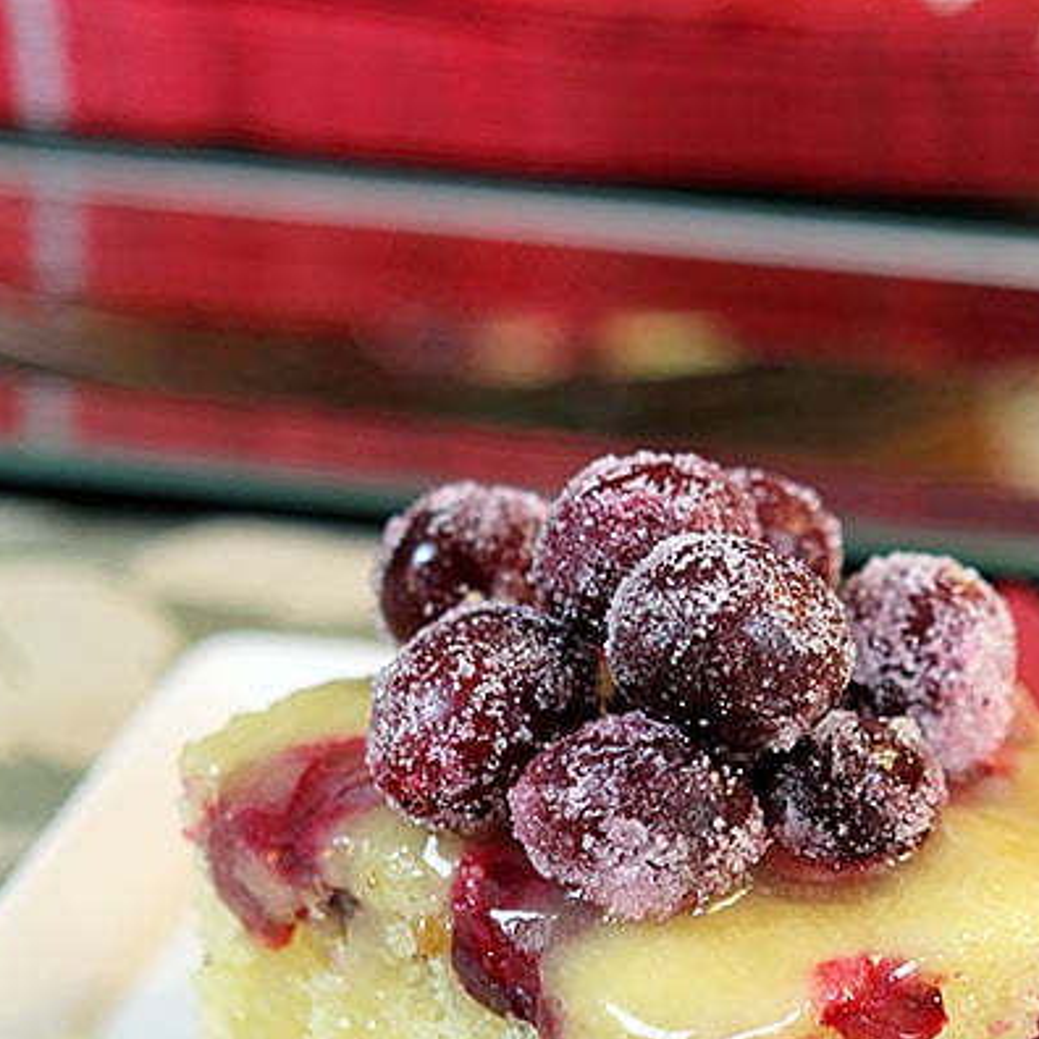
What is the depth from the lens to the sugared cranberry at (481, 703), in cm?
51.6
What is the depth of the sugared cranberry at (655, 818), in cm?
50.5
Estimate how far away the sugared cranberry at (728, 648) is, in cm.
50.9
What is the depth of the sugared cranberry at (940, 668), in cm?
53.2
